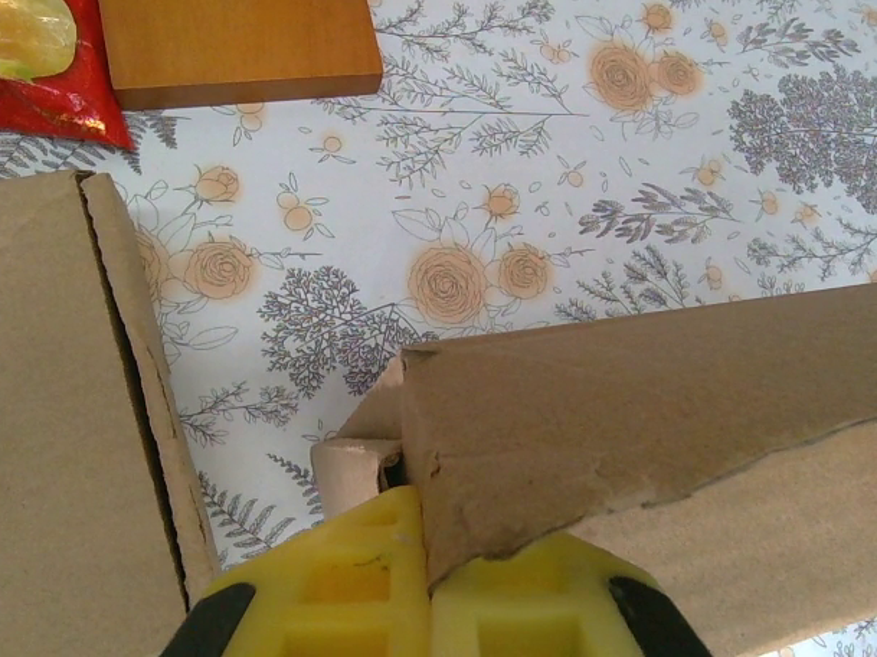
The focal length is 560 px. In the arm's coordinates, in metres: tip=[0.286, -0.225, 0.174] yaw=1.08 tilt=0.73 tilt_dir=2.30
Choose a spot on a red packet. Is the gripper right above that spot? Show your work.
Red packet: pixel (42, 95)
Spot straight below the gripper: (321, 472)
Error right in the image ≈ -0.117 m
Error up in the image ≈ 0.149 m
Image right, in the arm's axes = (cos(yaw), sin(yaw)) = (cos(1.08), sin(1.08)) = (0.471, 0.882)
Image up, in the arm's axes = (-sin(yaw), cos(yaw)) = (-0.882, 0.471)
Move = error right × image right + error up × image up = -0.117 × (0.471, 0.882) + 0.149 × (-0.882, 0.471) = (-0.187, -0.033) m
Target = tip + move = (0.286, -0.225) + (-0.187, -0.033) = (0.099, -0.258) m
Length of the move = √((-0.187)² + (-0.033)²) = 0.190 m
Lined up (within 0.02 m)? 0.190 ≥ 0.02, so no
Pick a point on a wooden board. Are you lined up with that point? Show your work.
Wooden board: pixel (231, 25)
Spot straight below the gripper: (321, 472)
Error right in the image ≈ -0.048 m
Error up in the image ≈ 0.198 m
Image right, in the arm's axes = (cos(yaw), sin(yaw)) = (cos(1.08), sin(1.08)) = (0.471, 0.882)
Image up, in the arm's axes = (-sin(yaw), cos(yaw)) = (-0.882, 0.471)
Move = error right × image right + error up × image up = -0.048 × (0.471, 0.882) + 0.198 × (-0.882, 0.471) = (-0.197, 0.051) m
Target = tip + move = (0.286, -0.225) + (-0.197, 0.051) = (0.089, -0.174) m
Length of the move = √((-0.197)² + 0.051²) = 0.203 m
Lined up (within 0.02 m)? 0.203 ≥ 0.02, so no
